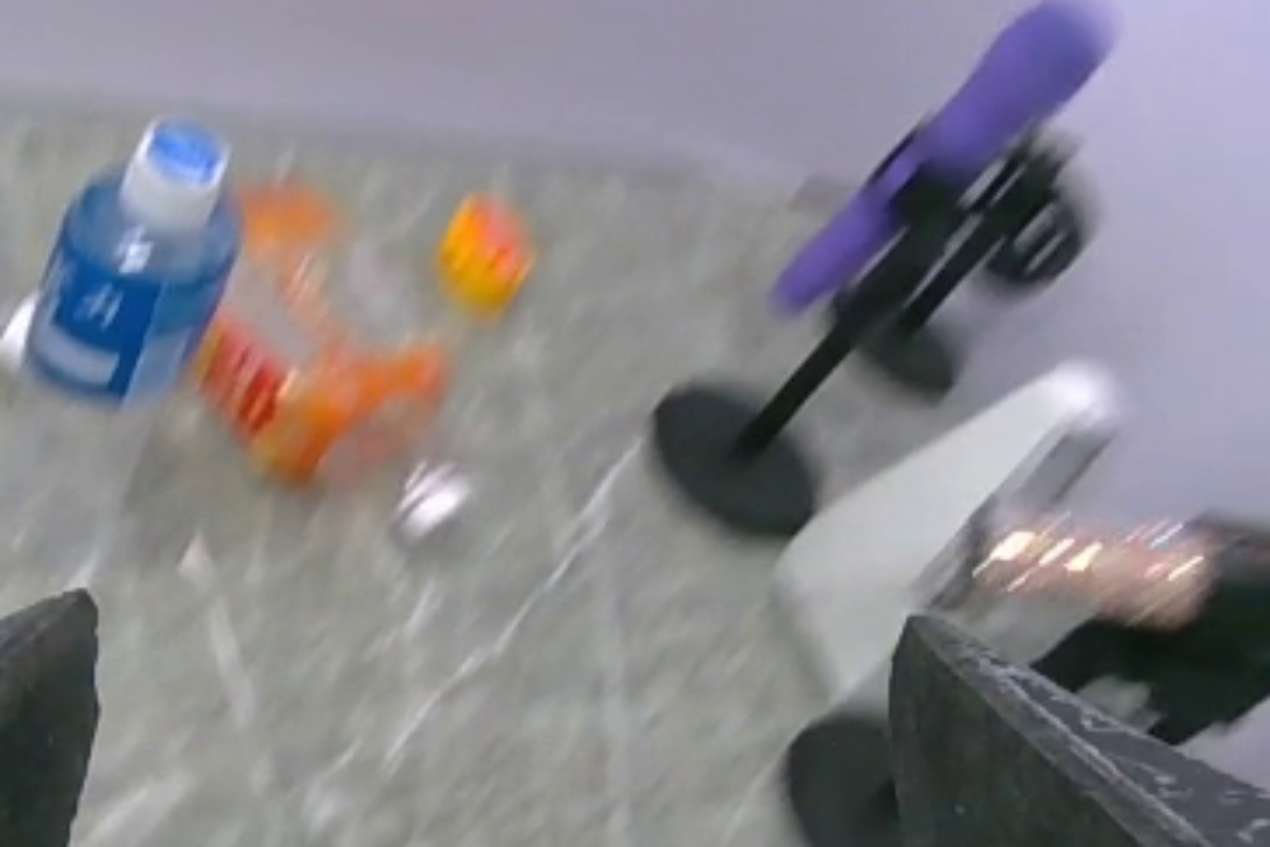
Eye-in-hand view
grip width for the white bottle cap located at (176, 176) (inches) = 1.2
